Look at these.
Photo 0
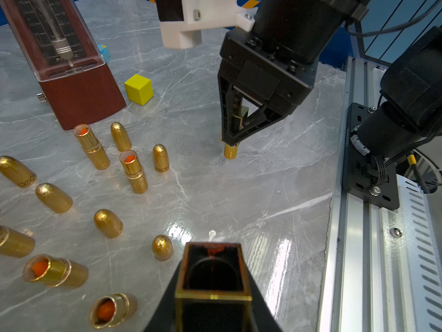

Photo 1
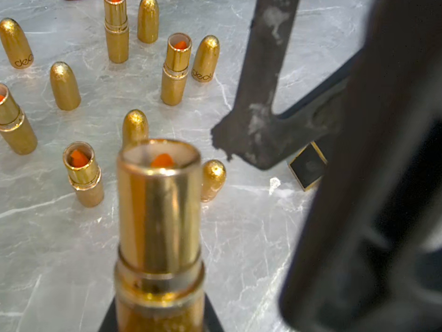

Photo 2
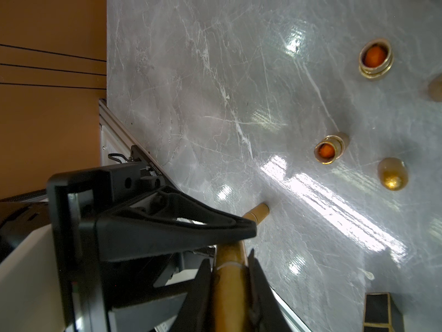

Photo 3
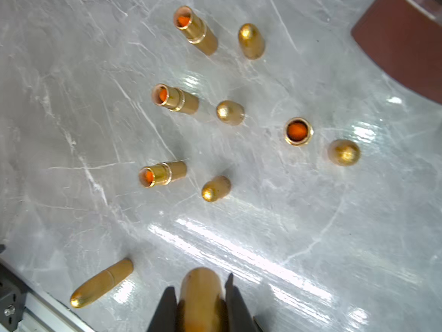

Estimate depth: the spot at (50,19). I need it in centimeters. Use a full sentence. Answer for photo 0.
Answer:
The z-distance from the camera to the spot at (50,19) is 18.8 cm.
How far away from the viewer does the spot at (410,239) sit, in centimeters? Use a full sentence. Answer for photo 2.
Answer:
From where the picture was taken, the spot at (410,239) is about 15.7 cm away.
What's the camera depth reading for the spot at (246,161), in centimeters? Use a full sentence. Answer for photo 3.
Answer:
Looking through the camera, the spot at (246,161) is about 23.9 cm away.
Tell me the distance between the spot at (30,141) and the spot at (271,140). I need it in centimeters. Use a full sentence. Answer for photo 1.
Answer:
A string stretched from the spot at (30,141) to the spot at (271,140) would measure 18.0 cm.
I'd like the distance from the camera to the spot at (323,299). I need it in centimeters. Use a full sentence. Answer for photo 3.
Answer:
The camera sees the spot at (323,299) at a depth of 22.9 cm.
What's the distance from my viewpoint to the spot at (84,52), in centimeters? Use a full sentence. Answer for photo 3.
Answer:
From where the picture was taken, the spot at (84,52) is about 28.7 cm away.
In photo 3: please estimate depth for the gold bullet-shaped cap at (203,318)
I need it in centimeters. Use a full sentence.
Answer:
The estimated depth of the gold bullet-shaped cap at (203,318) from the camera is 8.1 cm.
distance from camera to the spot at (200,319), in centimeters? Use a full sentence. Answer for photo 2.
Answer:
The spot at (200,319) is at a depth of 6.3 cm.
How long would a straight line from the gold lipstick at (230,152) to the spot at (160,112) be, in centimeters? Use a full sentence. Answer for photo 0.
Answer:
The Euclidean distance from the gold lipstick at (230,152) to the spot at (160,112) measures 13.9 cm.
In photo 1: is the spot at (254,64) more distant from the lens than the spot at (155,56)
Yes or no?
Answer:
no
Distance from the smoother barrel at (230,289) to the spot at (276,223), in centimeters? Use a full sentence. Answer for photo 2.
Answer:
The 3D distance between the spot at (276,223) and the smoother barrel at (230,289) comes to 19.1 cm.
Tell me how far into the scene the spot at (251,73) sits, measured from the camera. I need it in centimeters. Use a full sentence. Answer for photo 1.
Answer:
The estimated depth of the spot at (251,73) from the camera is 8.8 cm.
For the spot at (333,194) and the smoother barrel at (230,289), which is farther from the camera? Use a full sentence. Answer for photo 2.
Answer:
Measured from the camera, the farther of the spot at (333,194) and the smoother barrel at (230,289) is the spot at (333,194).
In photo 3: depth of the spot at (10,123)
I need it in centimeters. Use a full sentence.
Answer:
The depth of the spot at (10,123) is 33.5 cm.
